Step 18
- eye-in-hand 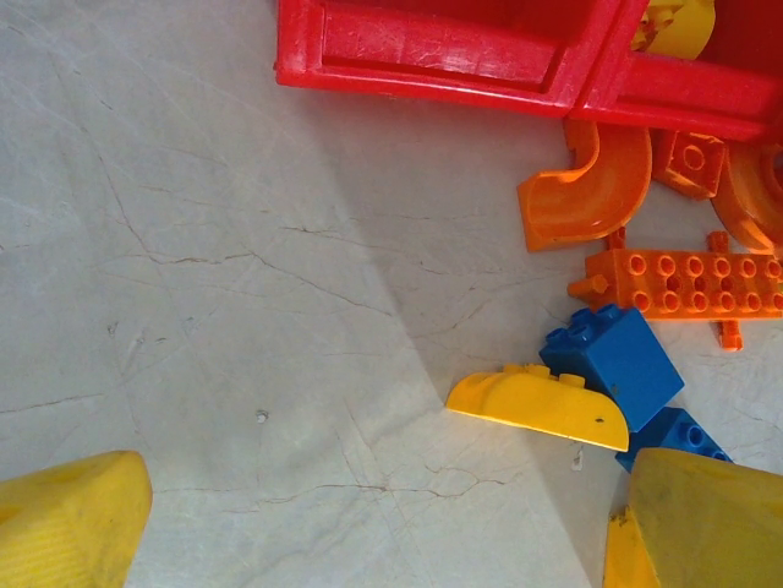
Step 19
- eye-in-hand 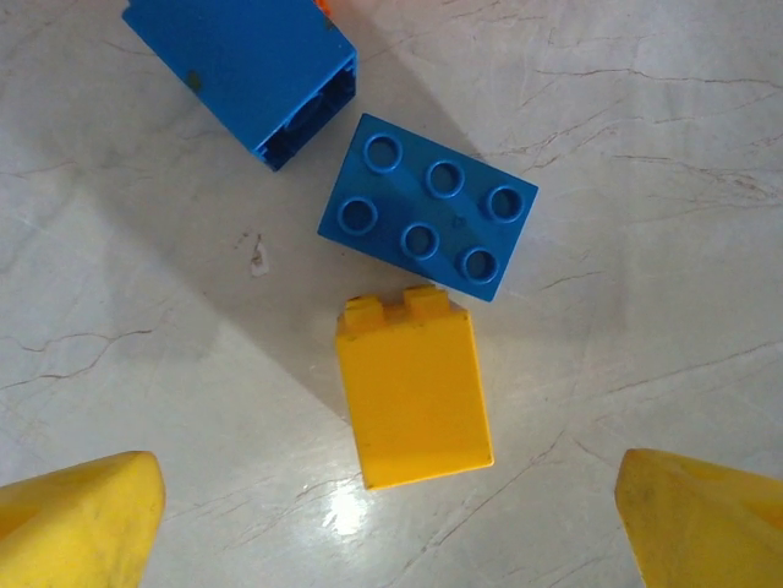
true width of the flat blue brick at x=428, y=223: 31 millimeters
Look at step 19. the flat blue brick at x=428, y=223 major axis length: 47 millimeters
